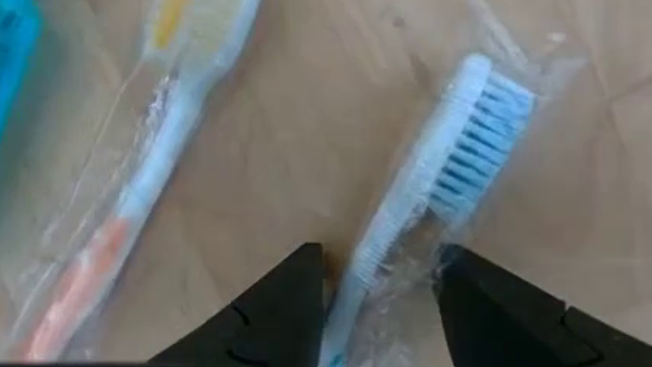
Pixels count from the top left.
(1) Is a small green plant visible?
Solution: No
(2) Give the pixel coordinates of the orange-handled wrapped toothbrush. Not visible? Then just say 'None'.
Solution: x=146, y=158
